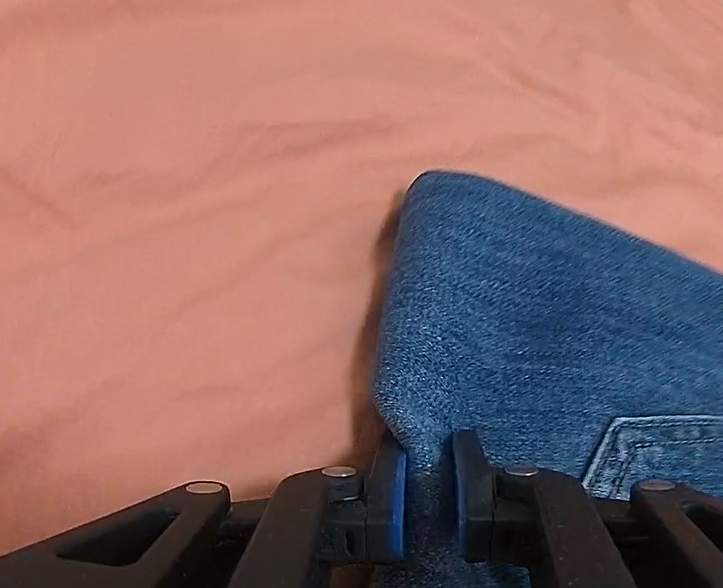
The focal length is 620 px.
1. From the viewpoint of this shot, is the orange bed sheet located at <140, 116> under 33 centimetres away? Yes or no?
Yes
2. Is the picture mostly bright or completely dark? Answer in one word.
Bright
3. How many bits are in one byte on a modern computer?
Eight bits
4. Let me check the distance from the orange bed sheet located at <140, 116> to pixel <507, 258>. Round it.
12 centimetres
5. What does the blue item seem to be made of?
Denim fabric
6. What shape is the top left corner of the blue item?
It is a rounded corner.
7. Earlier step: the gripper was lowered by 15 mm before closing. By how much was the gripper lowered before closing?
15 mm
